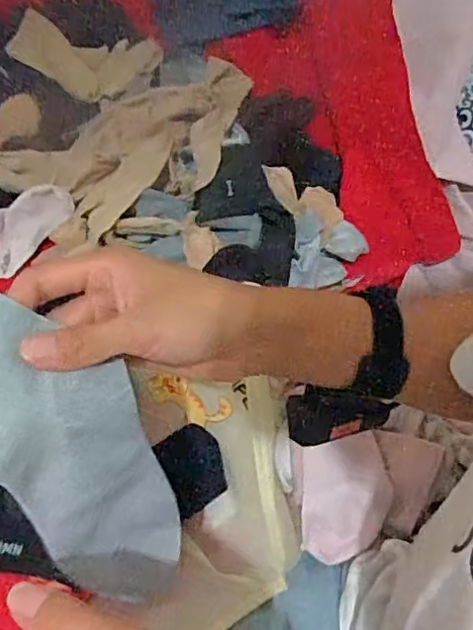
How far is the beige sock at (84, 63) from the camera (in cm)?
79.4
